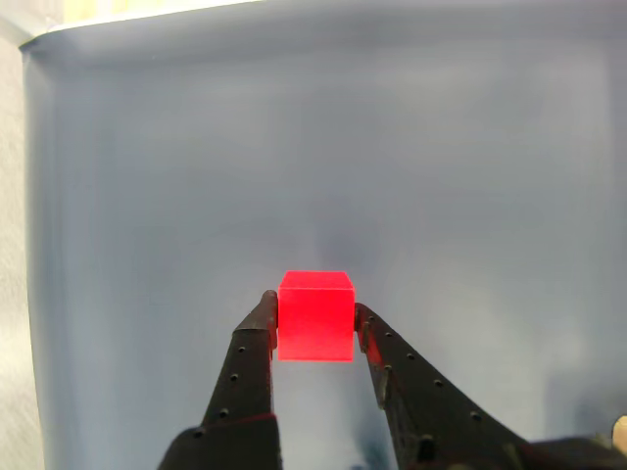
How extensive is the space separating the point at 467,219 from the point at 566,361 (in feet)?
0.407

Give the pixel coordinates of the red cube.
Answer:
(314, 314)

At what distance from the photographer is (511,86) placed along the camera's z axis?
0.178m

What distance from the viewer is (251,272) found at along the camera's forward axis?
0.190m

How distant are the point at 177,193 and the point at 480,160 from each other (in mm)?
234

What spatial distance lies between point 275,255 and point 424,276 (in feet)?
0.380

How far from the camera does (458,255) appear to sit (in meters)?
0.183

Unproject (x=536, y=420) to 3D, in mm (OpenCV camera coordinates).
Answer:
(168, 136, 172)

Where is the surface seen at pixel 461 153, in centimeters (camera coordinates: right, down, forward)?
(11.7, -6.2, 18.2)

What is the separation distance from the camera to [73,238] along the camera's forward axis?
18.9cm

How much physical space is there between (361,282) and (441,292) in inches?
2.39

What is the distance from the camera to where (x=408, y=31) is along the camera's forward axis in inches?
6.89

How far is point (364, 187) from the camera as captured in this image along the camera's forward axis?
0.186 metres

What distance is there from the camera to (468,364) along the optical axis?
0.178 meters

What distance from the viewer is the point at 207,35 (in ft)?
0.582
